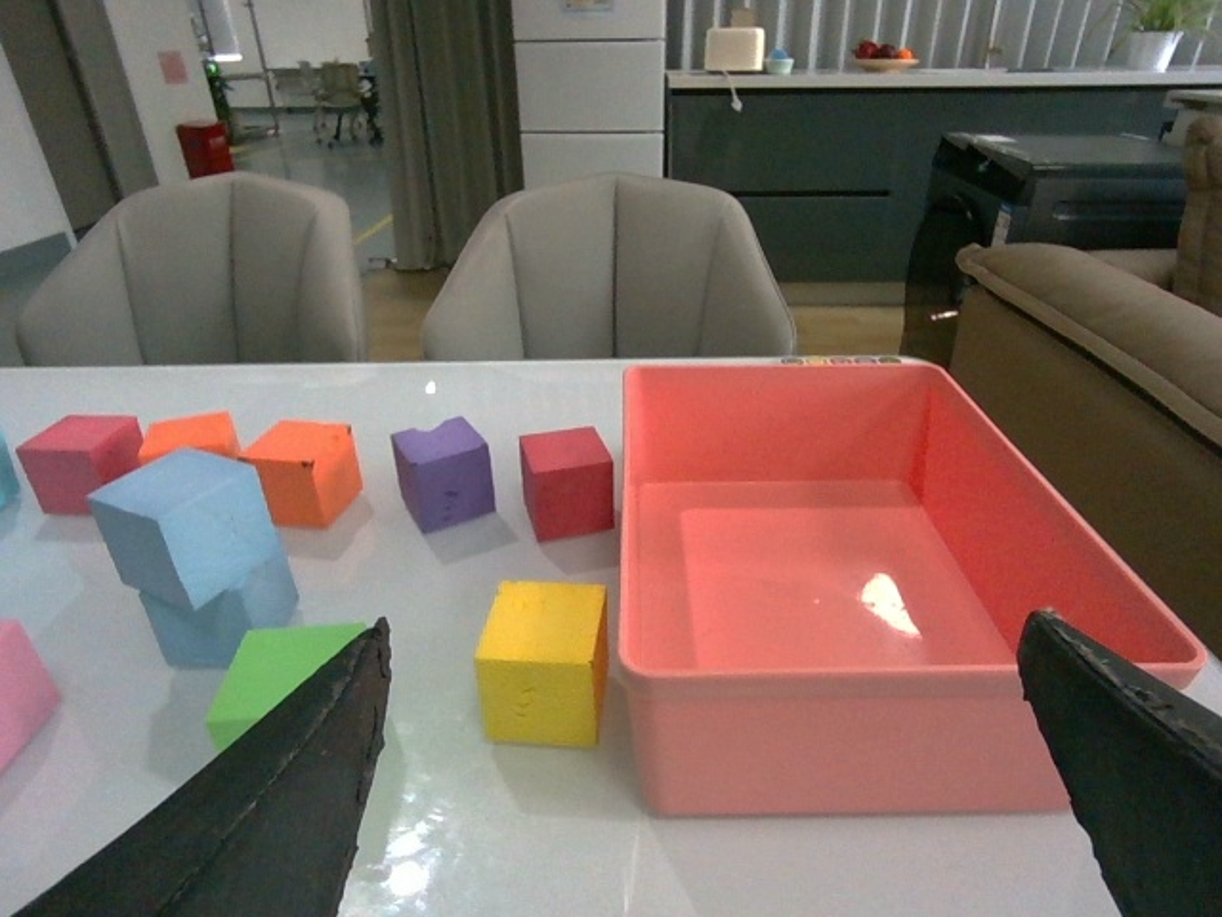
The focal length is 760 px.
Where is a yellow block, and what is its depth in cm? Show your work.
Location: (545, 661)
Edges: (540, 581), (540, 744)
Span in pixels = 744 − 581 = 163 px
Physical span ≈ 8.6 cm
Depth = focal length × physical span ÷ span in pixels = 760 × 8.6 ÷ 163 = 40.1 cm
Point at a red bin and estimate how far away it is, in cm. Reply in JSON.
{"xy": [841, 747], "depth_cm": 33.3}
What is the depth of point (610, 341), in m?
1.081
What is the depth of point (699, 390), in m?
0.593
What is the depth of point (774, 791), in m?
0.352
